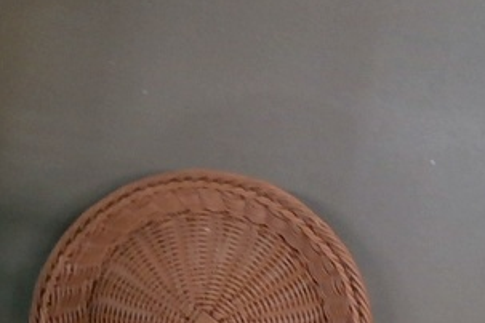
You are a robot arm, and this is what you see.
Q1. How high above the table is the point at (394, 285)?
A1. Its height is 0 millimeters.

